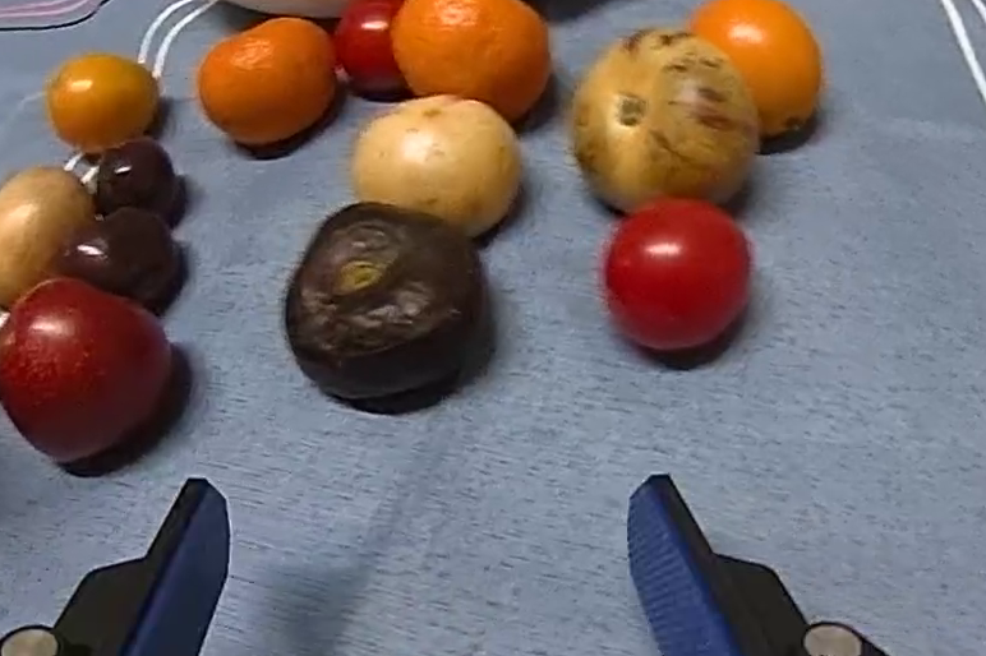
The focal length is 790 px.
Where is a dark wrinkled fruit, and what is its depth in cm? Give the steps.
Pixel: (381, 298)
Endpoints: (288, 286), (486, 331)
Apparent size = √((486 − 288)² + (331 − 286)²) = 203 px
Physical size ≈ 4.4 cm
Distance = focal length × physical size / apparent size = 790 × 4.4 / 203 = 17.1 cm
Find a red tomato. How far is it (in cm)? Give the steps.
Pixel: (675, 273)
Endpoints: (676, 198), (676, 357)
Apparent size = 357 − 198 = 159 px
Physical size ≈ 3.1 cm
Distance = focal length × physical size / apparent size = 790 × 3.1 / 159 = 15.4 cm
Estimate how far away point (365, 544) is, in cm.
14.2
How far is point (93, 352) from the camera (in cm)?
15.4
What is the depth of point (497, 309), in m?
0.18
